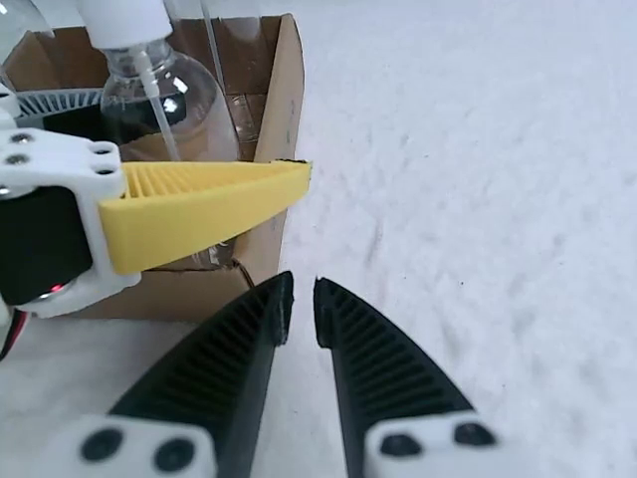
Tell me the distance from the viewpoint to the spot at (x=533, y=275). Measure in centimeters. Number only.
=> 20.2
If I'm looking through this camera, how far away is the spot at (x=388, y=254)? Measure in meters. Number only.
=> 0.216
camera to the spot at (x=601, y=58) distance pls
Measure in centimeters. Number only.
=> 28.1
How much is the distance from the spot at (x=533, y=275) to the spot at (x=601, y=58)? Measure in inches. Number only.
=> 6.7
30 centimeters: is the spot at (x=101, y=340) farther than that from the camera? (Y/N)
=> N.
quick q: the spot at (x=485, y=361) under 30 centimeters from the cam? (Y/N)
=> Y.
